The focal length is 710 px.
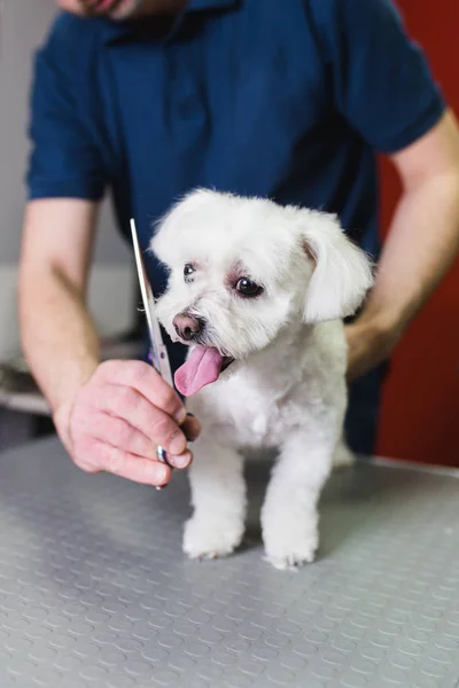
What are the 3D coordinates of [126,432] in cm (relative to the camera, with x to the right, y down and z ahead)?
(-10, 9, 71)

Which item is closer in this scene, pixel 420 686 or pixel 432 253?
pixel 420 686

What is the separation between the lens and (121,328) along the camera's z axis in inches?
103

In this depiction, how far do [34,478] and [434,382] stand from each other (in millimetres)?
1679

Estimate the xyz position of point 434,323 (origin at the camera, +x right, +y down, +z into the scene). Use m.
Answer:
(0.69, -0.07, 2.39)

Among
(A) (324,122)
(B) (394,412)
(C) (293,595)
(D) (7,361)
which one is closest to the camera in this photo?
(C) (293,595)

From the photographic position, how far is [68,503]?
0.96 metres

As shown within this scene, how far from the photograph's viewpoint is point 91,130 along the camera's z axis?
1062 mm

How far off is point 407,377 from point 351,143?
150cm

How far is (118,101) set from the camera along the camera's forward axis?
104cm

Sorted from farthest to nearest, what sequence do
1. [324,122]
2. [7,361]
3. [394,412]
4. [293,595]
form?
[394,412]
[7,361]
[324,122]
[293,595]

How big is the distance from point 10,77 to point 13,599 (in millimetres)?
1957

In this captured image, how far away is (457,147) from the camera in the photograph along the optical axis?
113 cm

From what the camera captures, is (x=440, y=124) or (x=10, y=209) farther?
(x=10, y=209)

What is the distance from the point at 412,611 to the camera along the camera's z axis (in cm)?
70

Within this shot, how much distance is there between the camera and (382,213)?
241cm

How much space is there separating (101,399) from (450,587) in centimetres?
42

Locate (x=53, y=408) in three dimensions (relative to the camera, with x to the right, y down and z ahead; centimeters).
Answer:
(-22, 8, 90)

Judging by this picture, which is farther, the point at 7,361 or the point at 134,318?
the point at 134,318

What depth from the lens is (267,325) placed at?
71 centimetres

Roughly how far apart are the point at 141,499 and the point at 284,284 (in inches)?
16.6

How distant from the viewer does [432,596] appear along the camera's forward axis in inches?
28.9

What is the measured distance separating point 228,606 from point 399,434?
190 centimetres
